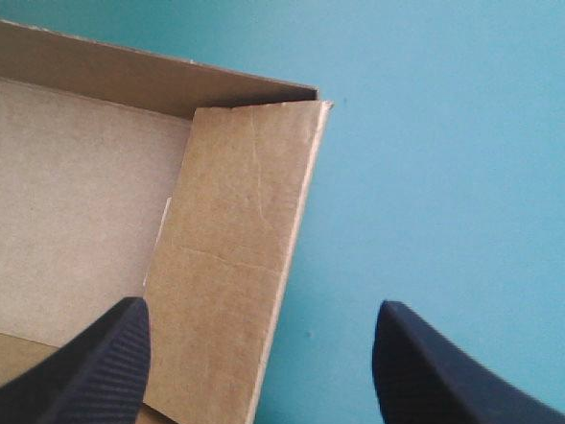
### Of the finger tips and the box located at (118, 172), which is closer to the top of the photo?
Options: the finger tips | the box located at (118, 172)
the box located at (118, 172)

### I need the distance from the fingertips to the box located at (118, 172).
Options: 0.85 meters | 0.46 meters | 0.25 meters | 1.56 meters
0.25 meters

